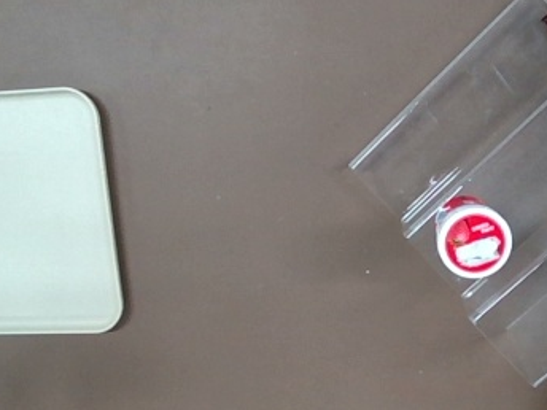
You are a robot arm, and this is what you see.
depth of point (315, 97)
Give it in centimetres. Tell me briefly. From where the picture was taken, point (315, 97) is about 60.6 cm away.
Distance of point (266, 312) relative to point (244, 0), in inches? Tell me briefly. The actual distance between point (244, 0) and point (266, 312) is close to 11.9 in.
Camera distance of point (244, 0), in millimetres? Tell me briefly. Relative to the camera, point (244, 0) sits at a depth of 606 mm.
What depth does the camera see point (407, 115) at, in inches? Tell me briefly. The camera sees point (407, 115) at a depth of 23.1 in.
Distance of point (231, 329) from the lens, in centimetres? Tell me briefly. Point (231, 329) is at a depth of 66.1 cm.
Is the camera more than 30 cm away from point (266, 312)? Yes.
